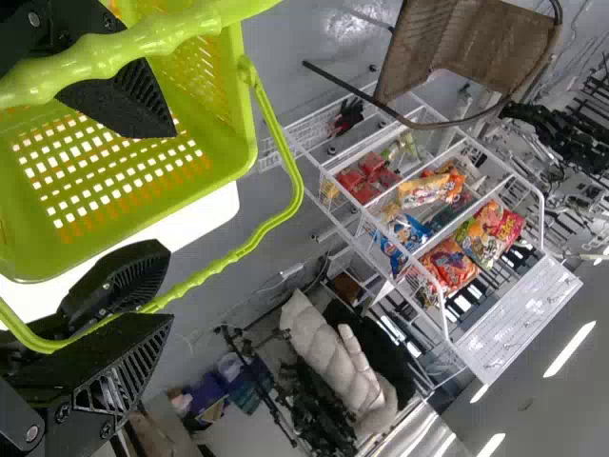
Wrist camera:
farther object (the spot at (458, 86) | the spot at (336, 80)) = The spot at (458, 86).
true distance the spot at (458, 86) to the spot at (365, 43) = 4.6 ft.
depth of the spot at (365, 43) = 6.0 ft.
